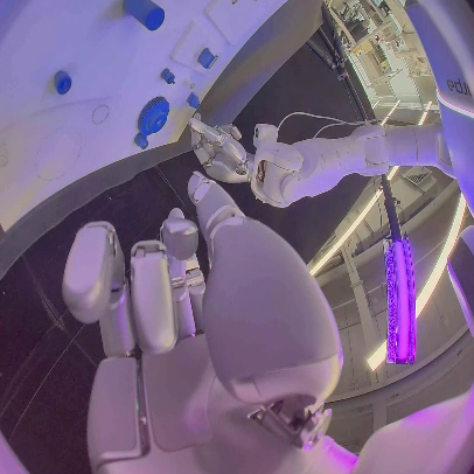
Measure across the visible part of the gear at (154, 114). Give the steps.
True span ≈ 5.8 cm
Edge pixels: (146, 135), (161, 97)
Span in pixels = √((161 − 146)² + (135 − 97)²) = 41 px
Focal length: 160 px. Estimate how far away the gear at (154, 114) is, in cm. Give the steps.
Depth = focal length × true span ÷ span in pixels = 160 × 5.8 ÷ 41 = 22.6 cm
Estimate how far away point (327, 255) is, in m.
2.058
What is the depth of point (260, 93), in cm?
64.5
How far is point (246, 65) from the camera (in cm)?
32.5
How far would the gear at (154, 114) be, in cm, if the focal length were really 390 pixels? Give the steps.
Depth = focal length × true span ÷ span in pixels = 390 × 5.8 ÷ 41 = 55.2 cm
